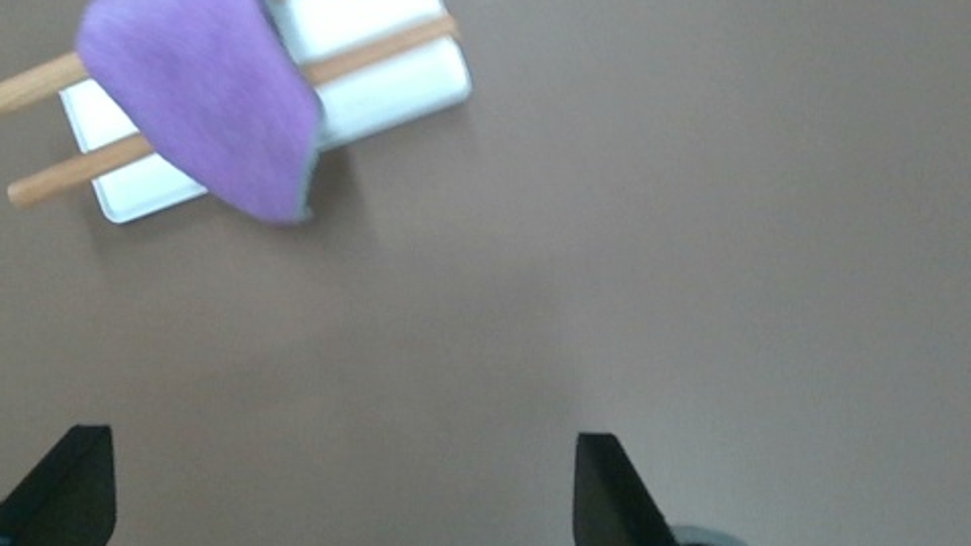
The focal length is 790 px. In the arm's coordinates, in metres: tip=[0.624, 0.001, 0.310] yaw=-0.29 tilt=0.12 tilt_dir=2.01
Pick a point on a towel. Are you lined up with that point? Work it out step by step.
Towel: at (179, 43)
Spot straight below the gripper: (421, 279)
Gap right in the picture ≈ -0.097 m
Gap up in the picture ≈ 0.123 m
Picture right, in the arm's axes = (cos(yaw), sin(yaw)) = (cos(-0.29), sin(-0.29)) = (0.958, -0.286)
Picture up, in the arm's axes = (-sin(yaw), cos(yaw)) = (0.286, 0.958)
Move = gap right × picture right + gap up × picture up = -0.097 × (0.958, -0.286) + 0.123 × (0.286, 0.958) = (-0.058, 0.146) m
Target = tip + move = (0.624, 0.001) + (-0.058, 0.146) = (0.566, 0.147) m
Length of the move = √((-0.058)² + 0.146²) = 0.157 m
Lined up (within 0.02 m)? 0.157 ≥ 0.02, so no
